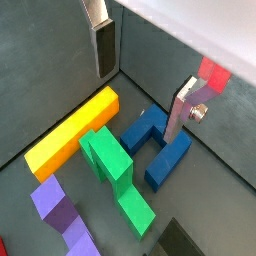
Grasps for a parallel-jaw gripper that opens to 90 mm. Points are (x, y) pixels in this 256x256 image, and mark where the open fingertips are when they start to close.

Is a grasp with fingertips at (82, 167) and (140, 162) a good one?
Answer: Yes

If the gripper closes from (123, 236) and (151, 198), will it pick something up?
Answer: No

